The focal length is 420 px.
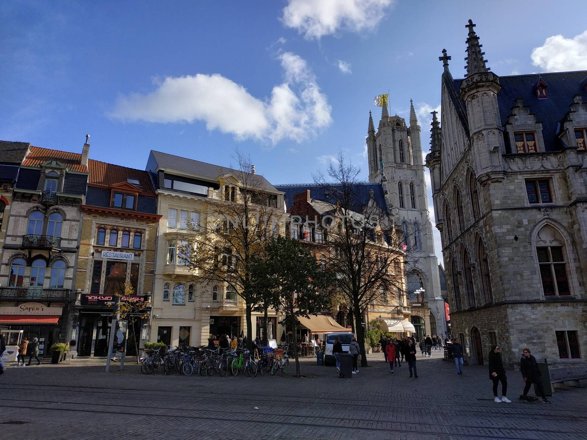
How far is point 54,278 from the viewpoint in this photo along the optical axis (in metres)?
30.3

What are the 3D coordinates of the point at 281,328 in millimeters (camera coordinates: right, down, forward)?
(-1131, 10282, 39719)

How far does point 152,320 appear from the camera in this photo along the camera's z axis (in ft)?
108

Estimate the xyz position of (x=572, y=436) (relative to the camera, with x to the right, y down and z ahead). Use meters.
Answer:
(5.24, 4.07, 7.88)

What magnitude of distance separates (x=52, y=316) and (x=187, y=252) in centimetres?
1035

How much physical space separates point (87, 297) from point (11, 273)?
5.28 m

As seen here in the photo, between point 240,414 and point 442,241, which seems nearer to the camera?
point 240,414

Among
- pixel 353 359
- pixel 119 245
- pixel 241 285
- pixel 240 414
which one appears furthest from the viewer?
pixel 119 245

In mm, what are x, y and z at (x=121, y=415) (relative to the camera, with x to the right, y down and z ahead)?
(-3915, 4450, 9539)

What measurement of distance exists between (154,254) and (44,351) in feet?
32.8

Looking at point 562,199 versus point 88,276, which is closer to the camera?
point 562,199

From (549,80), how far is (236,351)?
27.0 meters

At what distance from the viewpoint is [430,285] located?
68.2 m

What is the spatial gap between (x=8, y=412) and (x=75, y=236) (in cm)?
2390

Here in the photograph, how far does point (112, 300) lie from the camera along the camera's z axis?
100 ft

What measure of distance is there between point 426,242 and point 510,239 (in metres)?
51.1

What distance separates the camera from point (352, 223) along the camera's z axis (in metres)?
28.8

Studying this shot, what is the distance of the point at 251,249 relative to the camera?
26.1 metres

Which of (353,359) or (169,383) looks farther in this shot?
(353,359)

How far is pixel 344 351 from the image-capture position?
26484 millimetres

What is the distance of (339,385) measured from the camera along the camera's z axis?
15742mm

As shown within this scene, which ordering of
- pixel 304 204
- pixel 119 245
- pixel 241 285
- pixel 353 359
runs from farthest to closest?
1. pixel 304 204
2. pixel 119 245
3. pixel 241 285
4. pixel 353 359

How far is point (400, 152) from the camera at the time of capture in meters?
78.4
